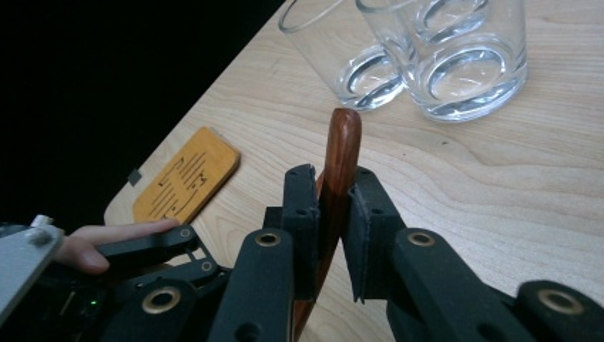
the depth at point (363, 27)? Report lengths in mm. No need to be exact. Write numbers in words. one hundred eighty-nine millimetres
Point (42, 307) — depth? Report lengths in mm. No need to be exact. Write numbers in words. one hundred twenty-eight millimetres
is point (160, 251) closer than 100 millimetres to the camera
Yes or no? no
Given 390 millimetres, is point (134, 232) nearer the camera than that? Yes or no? yes
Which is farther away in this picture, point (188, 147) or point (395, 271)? point (188, 147)
